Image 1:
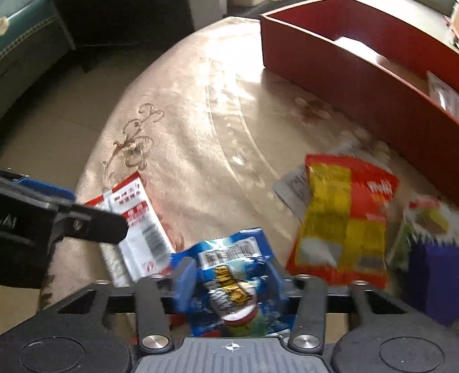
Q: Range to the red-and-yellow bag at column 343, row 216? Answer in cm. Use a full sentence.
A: The red-and-yellow bag at column 343, row 216 is at a depth of 15.3 cm.
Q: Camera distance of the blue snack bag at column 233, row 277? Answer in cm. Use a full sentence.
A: From where the picture was taken, the blue snack bag at column 233, row 277 is about 12.4 cm away.
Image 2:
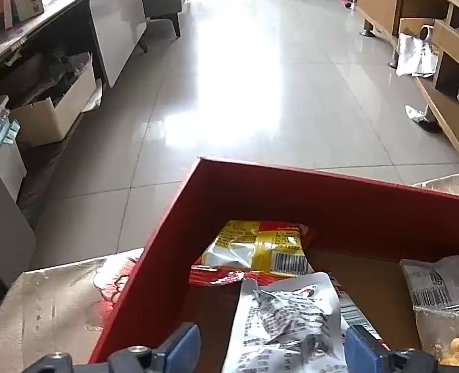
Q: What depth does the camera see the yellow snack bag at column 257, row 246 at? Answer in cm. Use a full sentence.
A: In this image, the depth of the yellow snack bag at column 257, row 246 is roughly 22.4 cm.
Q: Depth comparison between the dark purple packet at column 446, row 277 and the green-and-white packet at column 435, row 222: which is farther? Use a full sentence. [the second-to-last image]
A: Of the dark purple packet at column 446, row 277 and the green-and-white packet at column 435, row 222, the one sitting further away is the green-and-white packet.
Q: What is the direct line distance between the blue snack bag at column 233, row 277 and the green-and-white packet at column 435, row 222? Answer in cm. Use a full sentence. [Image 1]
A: In the real scene, the blue snack bag at column 233, row 277 and the green-and-white packet at column 435, row 222 are separated by 15.0 cm, point to point.
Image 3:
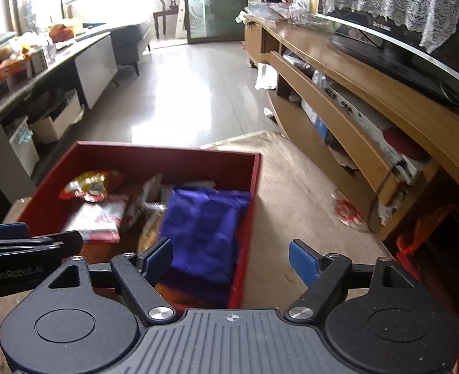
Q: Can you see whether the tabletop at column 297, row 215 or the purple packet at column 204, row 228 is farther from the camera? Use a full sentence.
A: Seen from the camera, of the tabletop at column 297, row 215 and the purple packet at column 204, row 228 the further one is the tabletop.
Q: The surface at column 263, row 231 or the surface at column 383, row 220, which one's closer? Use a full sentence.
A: Looking at the surface at column 383, row 220 and the surface at column 263, row 231, what sits nearer the lens is the surface at column 263, row 231.
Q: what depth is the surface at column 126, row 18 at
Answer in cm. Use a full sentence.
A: The distance from the camera to the surface at column 126, row 18 comes out to 249.9 cm.
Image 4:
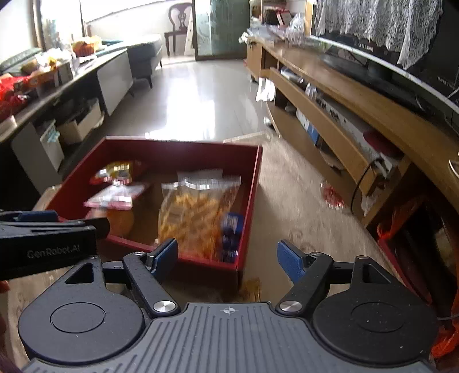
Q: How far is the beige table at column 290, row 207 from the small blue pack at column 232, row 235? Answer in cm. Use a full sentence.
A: Measured in 3D, the distance from the beige table at column 290, row 207 to the small blue pack at column 232, row 235 is 10.4 cm.
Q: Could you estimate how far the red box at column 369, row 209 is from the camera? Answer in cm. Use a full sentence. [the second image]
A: In camera coordinates, the red box at column 369, row 209 has a depth of 23.8 cm.
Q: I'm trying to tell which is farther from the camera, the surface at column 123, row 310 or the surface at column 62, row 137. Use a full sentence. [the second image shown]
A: Out of the surface at column 123, row 310 and the surface at column 62, row 137, the one further from the camera is the surface at column 62, row 137.
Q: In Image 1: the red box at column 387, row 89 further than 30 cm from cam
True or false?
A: false
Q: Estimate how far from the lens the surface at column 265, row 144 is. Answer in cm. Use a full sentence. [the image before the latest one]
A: From where the picture was taken, the surface at column 265, row 144 is about 38.0 cm away.
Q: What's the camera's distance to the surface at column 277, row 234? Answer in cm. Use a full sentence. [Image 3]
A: The depth of the surface at column 277, row 234 is 26.7 cm.
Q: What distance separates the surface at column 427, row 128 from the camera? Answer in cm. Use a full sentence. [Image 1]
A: The camera depth at the surface at column 427, row 128 is 15.4 cm.
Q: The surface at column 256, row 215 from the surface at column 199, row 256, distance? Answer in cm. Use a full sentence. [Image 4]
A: The 3D distance between the surface at column 256, row 215 and the surface at column 199, row 256 comes to 11.7 cm.
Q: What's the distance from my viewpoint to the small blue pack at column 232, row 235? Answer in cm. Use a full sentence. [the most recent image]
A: The distance from the camera to the small blue pack at column 232, row 235 is 24.6 cm.
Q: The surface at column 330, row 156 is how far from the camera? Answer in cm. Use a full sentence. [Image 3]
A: The range from the camera to the surface at column 330, row 156 is 60.4 cm.
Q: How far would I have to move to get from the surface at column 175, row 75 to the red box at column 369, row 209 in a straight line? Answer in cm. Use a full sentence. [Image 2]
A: In the real scene, the surface at column 175, row 75 and the red box at column 369, row 209 are separated by 109.3 cm, point to point.
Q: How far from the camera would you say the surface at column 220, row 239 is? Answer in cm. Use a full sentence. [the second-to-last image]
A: The surface at column 220, row 239 lies at roughly 18.9 cm from the camera.
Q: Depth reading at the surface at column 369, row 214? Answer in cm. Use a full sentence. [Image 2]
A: In camera coordinates, the surface at column 369, row 214 has a depth of 24.0 cm.
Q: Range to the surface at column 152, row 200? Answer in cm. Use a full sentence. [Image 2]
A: From where the picture was taken, the surface at column 152, row 200 is about 74.8 cm away.
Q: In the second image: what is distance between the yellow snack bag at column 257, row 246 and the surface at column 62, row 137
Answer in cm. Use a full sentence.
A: The segment joining the yellow snack bag at column 257, row 246 and the surface at column 62, row 137 has a length of 63.4 cm.
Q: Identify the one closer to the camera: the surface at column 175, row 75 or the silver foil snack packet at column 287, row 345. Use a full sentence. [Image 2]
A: Between the surface at column 175, row 75 and the silver foil snack packet at column 287, row 345, the one that comes first in depth is the silver foil snack packet at column 287, row 345.
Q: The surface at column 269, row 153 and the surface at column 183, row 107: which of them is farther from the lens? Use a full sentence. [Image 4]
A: Of the surface at column 269, row 153 and the surface at column 183, row 107, the more distant from the viewpoint is the surface at column 183, row 107.
